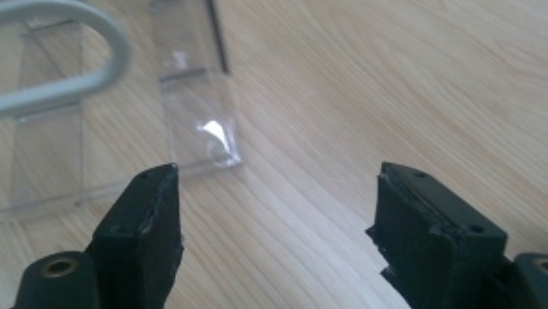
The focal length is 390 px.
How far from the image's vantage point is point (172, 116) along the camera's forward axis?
0.811ft

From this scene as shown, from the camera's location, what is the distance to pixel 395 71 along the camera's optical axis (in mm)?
252

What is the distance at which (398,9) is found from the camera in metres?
0.277

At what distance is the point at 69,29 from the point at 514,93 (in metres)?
0.306

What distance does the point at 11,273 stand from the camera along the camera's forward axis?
0.203 meters

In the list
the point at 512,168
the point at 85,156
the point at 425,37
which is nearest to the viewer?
the point at 512,168

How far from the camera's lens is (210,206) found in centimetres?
21.6

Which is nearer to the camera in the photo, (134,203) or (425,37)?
(134,203)

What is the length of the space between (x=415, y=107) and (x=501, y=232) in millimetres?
178

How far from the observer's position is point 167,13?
293mm

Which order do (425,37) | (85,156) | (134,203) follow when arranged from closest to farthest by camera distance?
(134,203) → (85,156) → (425,37)

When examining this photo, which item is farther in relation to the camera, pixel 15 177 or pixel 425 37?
pixel 425 37

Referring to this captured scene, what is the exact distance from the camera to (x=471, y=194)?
21.1 cm

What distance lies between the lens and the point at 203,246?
0.672 feet

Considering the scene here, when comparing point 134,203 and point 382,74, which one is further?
point 382,74

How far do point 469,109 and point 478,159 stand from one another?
33mm

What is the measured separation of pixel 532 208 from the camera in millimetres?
205

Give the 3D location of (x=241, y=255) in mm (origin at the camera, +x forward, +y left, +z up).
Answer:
(202, 17, -53)

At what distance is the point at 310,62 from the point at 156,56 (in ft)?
0.350

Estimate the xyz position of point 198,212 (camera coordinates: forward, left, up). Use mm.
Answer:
(214, 42, -32)

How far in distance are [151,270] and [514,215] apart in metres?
0.195

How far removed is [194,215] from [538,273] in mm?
173

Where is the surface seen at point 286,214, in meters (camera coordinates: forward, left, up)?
(0.211, -0.006, -0.032)
